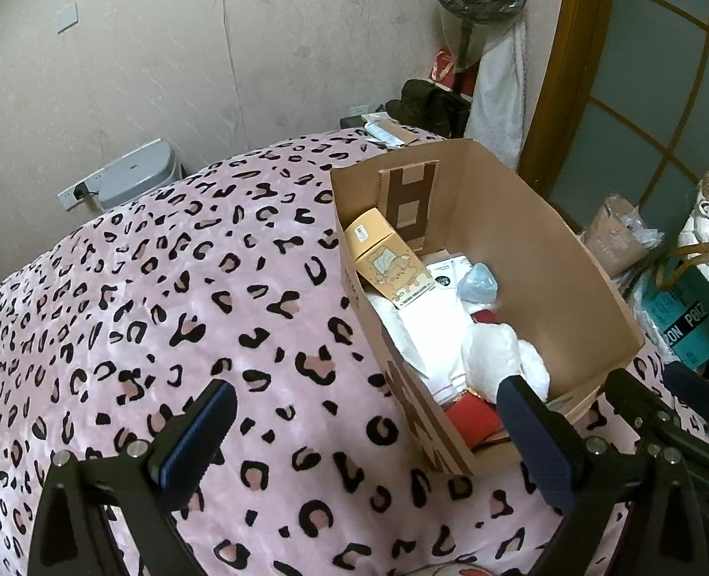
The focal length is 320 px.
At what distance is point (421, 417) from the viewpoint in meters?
0.182

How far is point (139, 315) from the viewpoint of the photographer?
1.092ft

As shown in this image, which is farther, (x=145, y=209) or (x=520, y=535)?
(x=145, y=209)

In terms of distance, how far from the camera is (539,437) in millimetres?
73

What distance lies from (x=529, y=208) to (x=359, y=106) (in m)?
1.212

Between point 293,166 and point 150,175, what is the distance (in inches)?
20.78

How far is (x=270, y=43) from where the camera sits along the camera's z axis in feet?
2.740

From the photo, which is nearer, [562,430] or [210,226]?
[562,430]

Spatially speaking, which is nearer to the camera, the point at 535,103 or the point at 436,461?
the point at 436,461

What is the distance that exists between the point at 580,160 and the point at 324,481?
4.641 feet

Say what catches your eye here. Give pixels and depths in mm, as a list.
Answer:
- pale blue pouch [478, 284]: 289 mm
- white plush toy [498, 349]: 213 mm
- pink leopard-print blanket [170, 304]: 342 mm

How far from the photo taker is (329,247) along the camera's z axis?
391 millimetres

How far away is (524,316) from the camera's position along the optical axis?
267 mm

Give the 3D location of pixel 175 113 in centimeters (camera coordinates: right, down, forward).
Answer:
(-64.1, -61.7, 86.8)

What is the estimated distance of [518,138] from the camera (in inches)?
41.05

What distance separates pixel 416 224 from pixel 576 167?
121.9 centimetres

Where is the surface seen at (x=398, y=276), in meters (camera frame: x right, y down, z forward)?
(0.038, -0.010, 0.272)

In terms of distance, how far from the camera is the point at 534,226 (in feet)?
0.728
